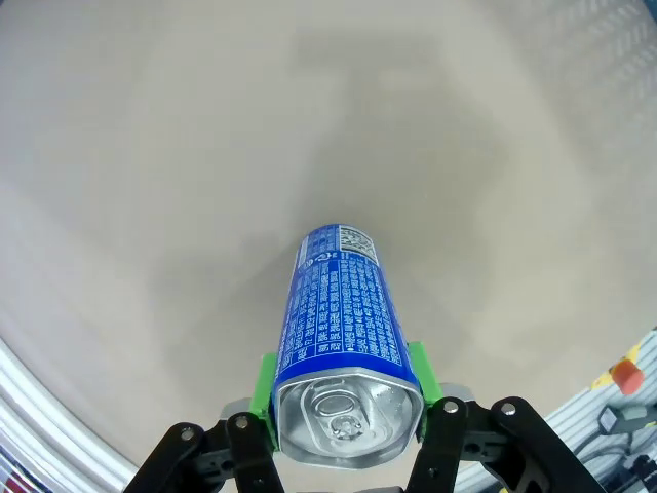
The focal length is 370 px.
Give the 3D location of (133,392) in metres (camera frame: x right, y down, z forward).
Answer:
(-0.169, 0.121, 0.277)

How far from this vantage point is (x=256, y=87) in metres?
0.19

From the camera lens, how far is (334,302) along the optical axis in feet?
0.44

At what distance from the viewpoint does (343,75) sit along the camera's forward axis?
19.1cm

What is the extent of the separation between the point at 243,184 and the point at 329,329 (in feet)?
0.41

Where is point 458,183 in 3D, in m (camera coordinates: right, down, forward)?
(0.077, -0.041, 0.211)

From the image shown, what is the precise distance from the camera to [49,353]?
26.8 cm

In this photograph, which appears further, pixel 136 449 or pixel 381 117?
pixel 136 449

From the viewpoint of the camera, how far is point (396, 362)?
0.11 meters

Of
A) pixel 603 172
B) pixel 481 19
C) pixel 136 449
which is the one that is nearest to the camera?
pixel 481 19

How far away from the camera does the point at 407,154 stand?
0.21 metres

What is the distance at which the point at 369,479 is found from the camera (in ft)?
1.02

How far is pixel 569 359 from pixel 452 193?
18.5cm

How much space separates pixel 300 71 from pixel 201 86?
5.8cm

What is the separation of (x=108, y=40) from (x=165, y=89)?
0.191 ft

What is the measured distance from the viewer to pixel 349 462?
0.375ft

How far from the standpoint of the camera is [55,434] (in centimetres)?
30.6

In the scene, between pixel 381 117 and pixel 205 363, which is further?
pixel 205 363

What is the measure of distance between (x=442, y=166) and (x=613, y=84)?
144mm

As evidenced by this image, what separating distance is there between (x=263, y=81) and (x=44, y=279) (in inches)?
9.14

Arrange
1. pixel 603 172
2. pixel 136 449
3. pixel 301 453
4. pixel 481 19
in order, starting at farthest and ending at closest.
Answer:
pixel 136 449 → pixel 603 172 → pixel 481 19 → pixel 301 453

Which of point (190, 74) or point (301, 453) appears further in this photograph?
point (190, 74)

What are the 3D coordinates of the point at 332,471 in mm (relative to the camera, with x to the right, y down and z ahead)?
(3, 204, 306)
